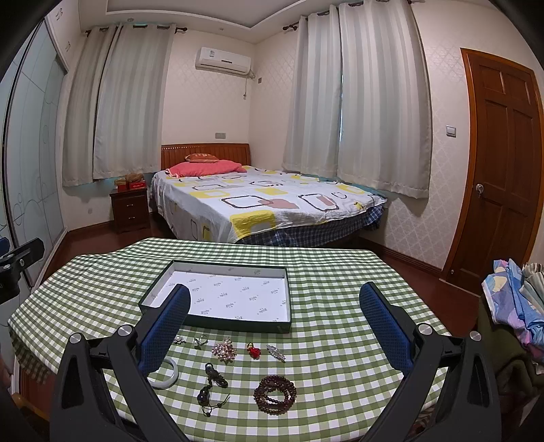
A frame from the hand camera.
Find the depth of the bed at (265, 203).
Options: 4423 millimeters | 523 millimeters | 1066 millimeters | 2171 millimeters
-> 1066 millimeters
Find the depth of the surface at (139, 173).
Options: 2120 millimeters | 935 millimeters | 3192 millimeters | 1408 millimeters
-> 2120 millimeters
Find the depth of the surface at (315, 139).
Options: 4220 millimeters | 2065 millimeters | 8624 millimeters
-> 2065 millimeters
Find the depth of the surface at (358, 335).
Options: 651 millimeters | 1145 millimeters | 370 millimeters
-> 370 millimeters
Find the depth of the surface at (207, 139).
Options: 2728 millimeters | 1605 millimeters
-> 2728 millimeters
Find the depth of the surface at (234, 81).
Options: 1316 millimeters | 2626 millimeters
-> 2626 millimeters
